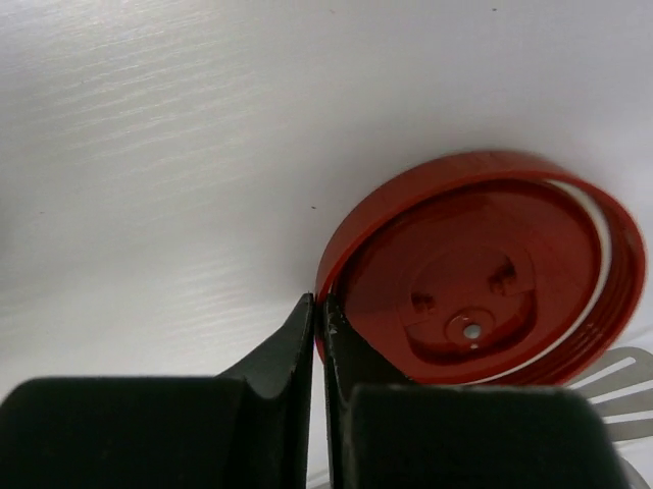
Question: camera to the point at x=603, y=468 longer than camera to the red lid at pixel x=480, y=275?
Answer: Nope

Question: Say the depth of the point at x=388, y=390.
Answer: About 3.4 cm

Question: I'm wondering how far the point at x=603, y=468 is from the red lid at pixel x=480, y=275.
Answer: About 12.6 cm

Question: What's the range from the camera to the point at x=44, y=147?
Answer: About 11.1 cm

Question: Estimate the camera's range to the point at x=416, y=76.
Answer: About 11.3 cm

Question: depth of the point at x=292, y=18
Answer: About 10.1 cm

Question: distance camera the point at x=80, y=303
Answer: About 14.2 cm

